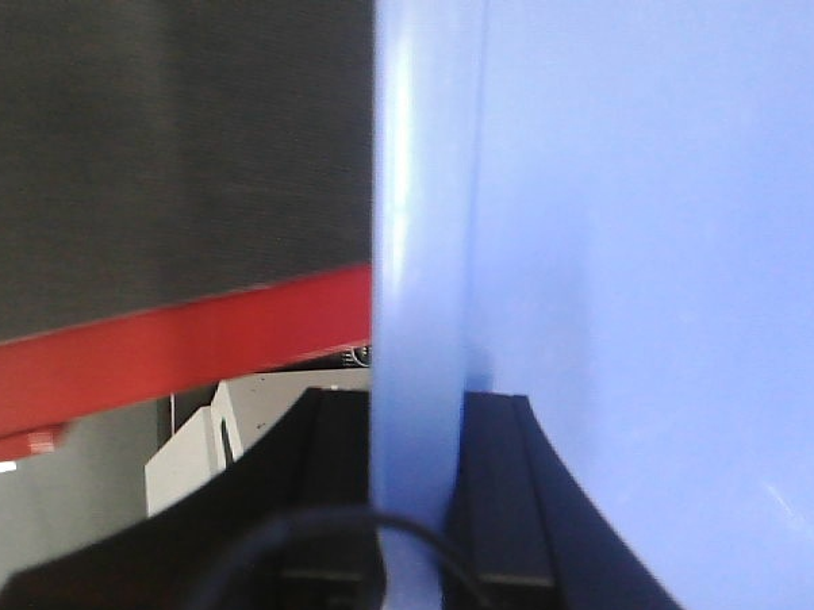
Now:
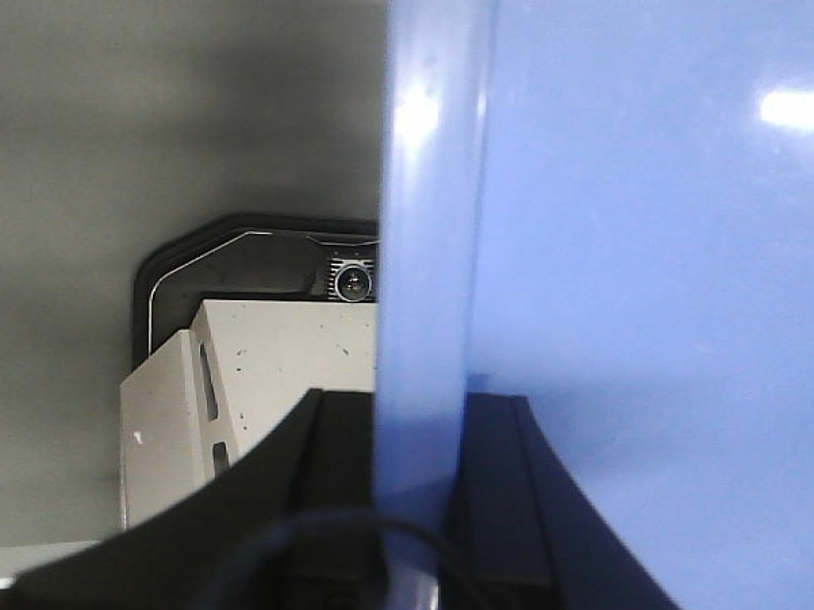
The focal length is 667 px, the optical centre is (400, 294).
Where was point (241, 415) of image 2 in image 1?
hidden
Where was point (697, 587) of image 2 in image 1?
[729, 589]
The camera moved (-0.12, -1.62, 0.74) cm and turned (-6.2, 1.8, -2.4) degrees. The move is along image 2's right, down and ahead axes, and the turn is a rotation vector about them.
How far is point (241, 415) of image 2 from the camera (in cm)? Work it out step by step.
Same point in image 1: hidden, so can't triangulate
Depth ~ 79.9 cm
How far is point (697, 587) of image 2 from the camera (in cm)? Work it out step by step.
Same point in image 1: (729, 589)
Lens distortion: small
With the camera's turn undone = (729, 589) rotated by (6.2, -1.8, 2.4) degrees = (680, 515)
Parallax in y = 515 - 587 = -72 px
Pixels from centre = 515 - 294 = 221 px
Depth = (focal length * move down - pixels from centre * move ahead) / parallax = (667 * (-1.62) - 221 * 0.74) / (-72) = (-1080.54 - 163.54) / (-72) = -1244.08 / (-72) = 17.3 cm
